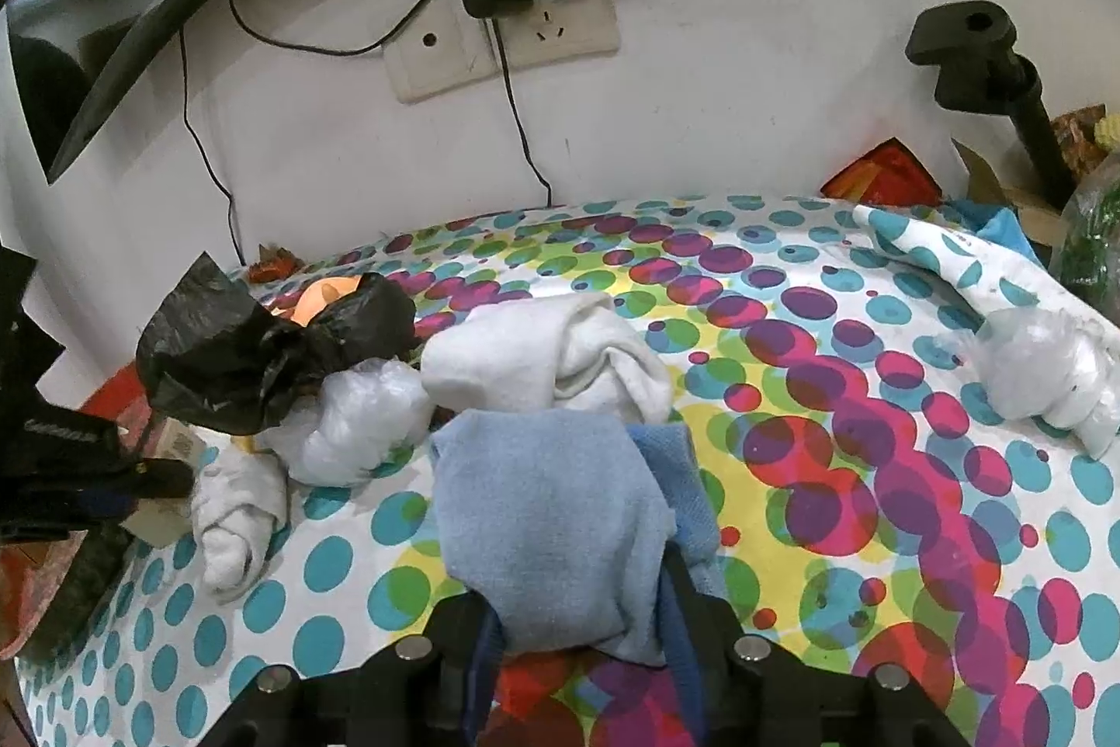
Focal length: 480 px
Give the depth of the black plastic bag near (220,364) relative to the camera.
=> Estimated at 12.8 cm.
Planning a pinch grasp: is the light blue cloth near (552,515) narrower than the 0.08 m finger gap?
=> Yes.
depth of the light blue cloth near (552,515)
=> Close to 10.5 cm.
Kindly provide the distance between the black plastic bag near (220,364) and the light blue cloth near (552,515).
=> 12.5 cm
